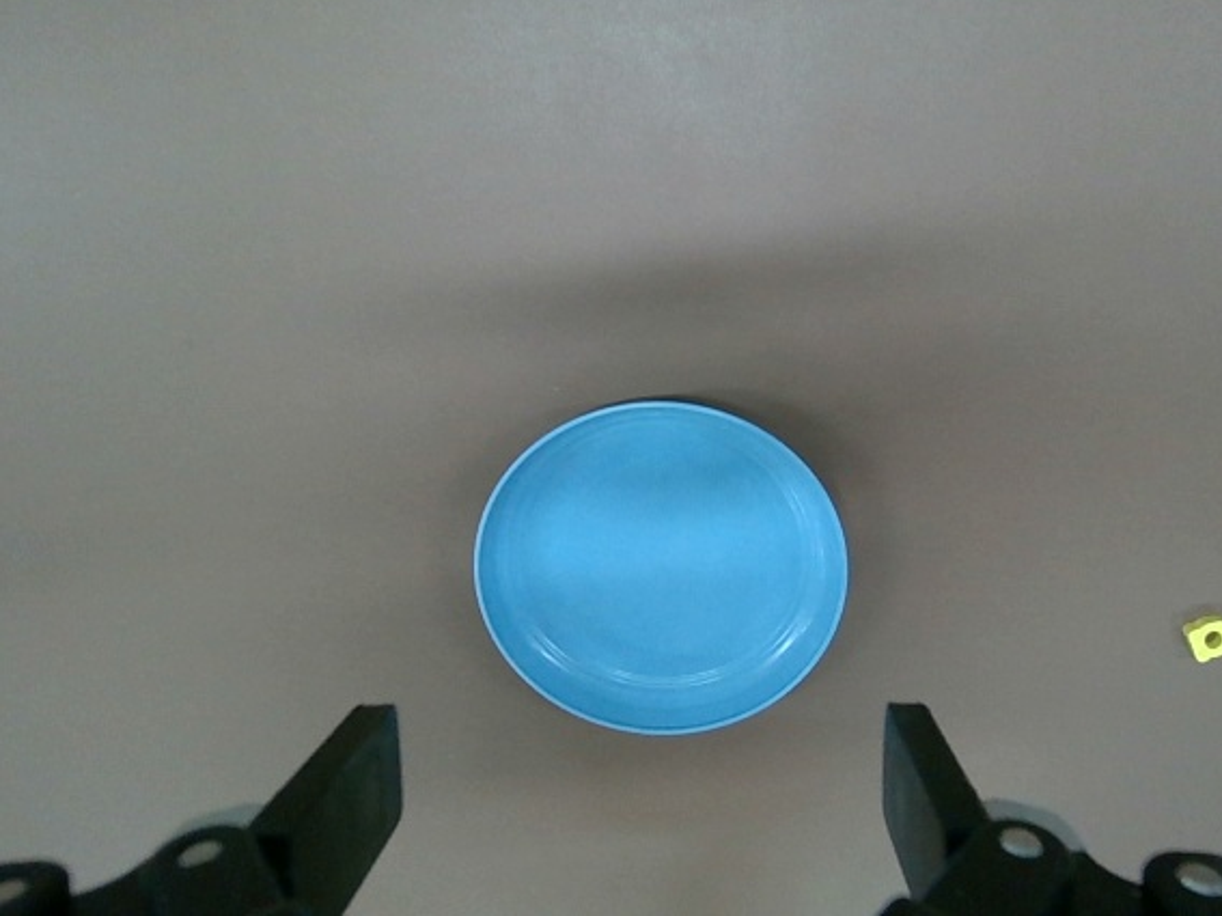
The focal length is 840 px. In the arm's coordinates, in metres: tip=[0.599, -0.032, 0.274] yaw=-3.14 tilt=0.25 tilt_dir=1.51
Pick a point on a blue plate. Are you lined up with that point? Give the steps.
Blue plate: pixel (662, 554)
Where the gripper would land: (682, 349)
Error right in the image ≈ -0.013 m
Error up in the image ≈ -0.114 m
Image right, in the arm's axes = (cos(yaw), sin(yaw)) = (cos(-3.14), sin(-3.14)) = (-1.000, -0.002)
Image up, in the arm's axes = (-sin(yaw), cos(yaw)) = (0.002, -1.000)
Move = error right * image right + error up * image up = -0.013 * (-1.000, -0.002) + (-0.114) * (0.002, -1.000) = (0.013, 0.114) m
Goal = tip + move = (0.599, -0.032) + (0.013, 0.114) = (0.612, 0.082) m
Length of the move = sqrt(0.013^2 + 0.114^2) = 0.115 m
Lined up (within 0.02 m)? 0.115 >= 0.02, so no
